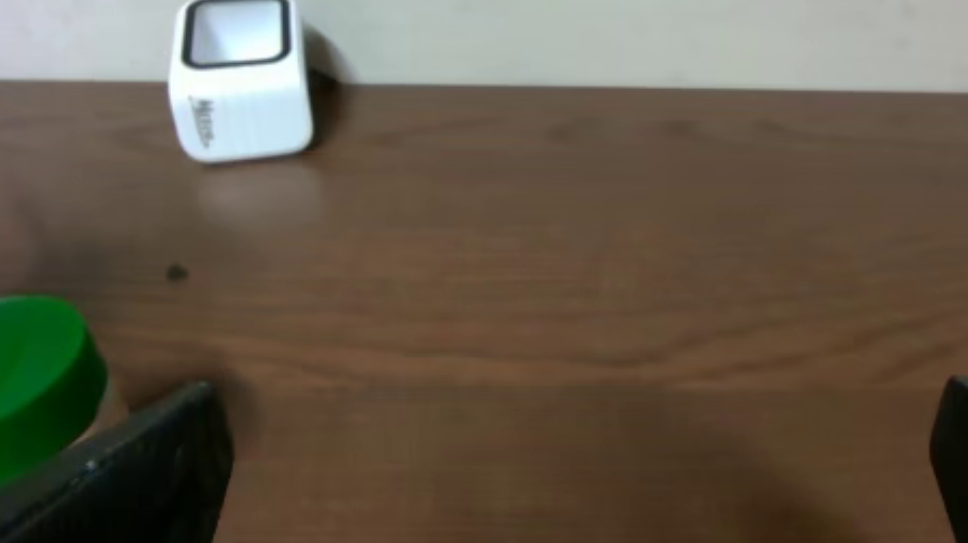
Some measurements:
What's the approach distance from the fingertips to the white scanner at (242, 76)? Around 383mm forward.
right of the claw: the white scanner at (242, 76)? no
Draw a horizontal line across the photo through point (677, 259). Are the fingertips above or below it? The fingertips appear below point (677, 259) in the photo.
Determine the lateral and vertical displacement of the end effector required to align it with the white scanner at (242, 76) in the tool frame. Move 223mm left and 53mm down.
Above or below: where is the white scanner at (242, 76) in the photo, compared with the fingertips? In the photo, the white scanner at (242, 76) is above the fingertips.
